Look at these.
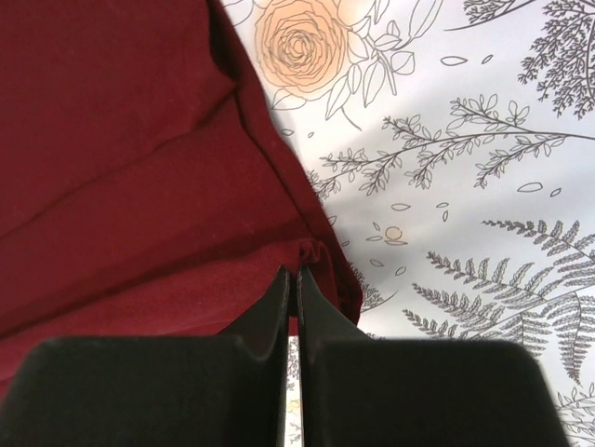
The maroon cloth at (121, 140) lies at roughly 0.187 metres from the camera.
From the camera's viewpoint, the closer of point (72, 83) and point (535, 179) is point (535, 179).
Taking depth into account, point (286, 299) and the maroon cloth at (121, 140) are 0.134 metres apart.
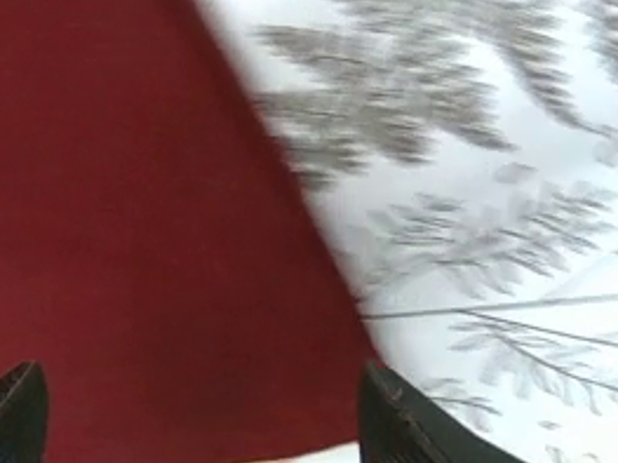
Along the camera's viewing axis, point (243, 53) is 0.159 metres out.
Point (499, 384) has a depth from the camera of 0.193 metres.
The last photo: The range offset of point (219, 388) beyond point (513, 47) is 0.033 metres.
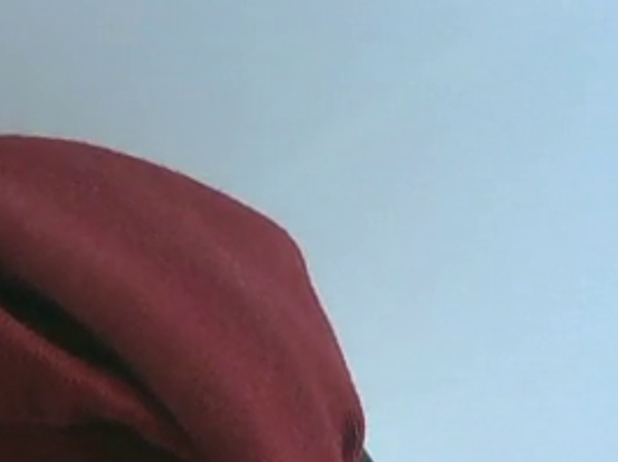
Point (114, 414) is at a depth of 0.104 metres.
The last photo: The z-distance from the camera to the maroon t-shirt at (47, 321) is 0.109 metres.
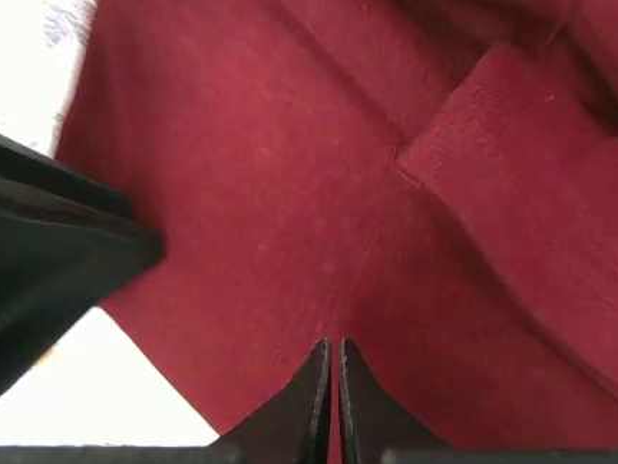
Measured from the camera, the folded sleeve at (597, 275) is 0.124 metres away.
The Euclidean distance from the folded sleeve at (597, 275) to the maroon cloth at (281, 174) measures 0.094 metres.
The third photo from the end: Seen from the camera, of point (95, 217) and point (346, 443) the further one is point (346, 443).
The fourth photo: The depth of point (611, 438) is 0.141 metres.
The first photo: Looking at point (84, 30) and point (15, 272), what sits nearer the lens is point (84, 30).
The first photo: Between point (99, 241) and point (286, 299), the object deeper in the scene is point (99, 241).
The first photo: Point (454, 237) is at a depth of 0.164 metres.
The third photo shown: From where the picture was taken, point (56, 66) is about 0.311 metres away.
